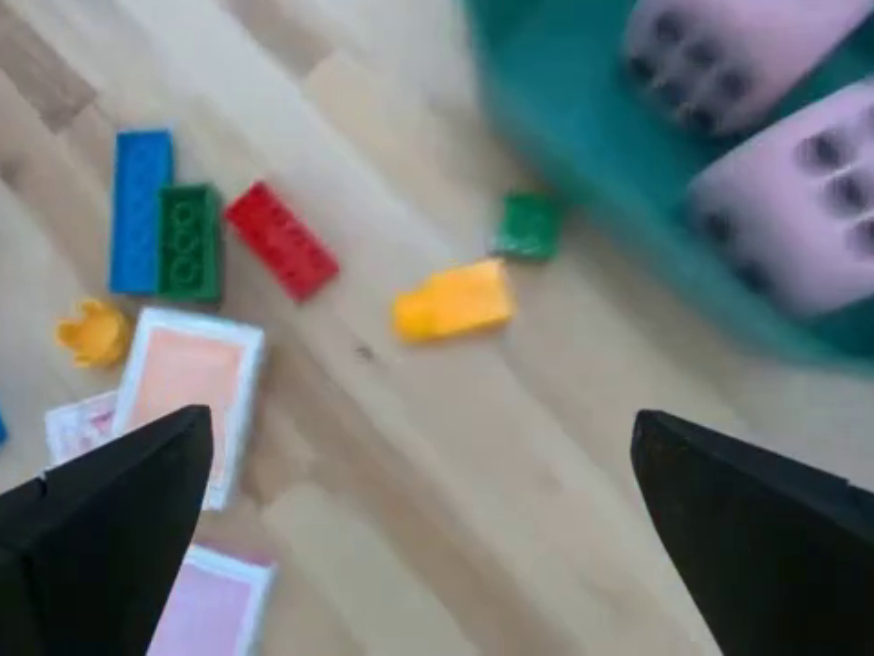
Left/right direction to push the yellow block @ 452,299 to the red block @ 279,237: left.
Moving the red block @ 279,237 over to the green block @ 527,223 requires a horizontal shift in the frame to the right.
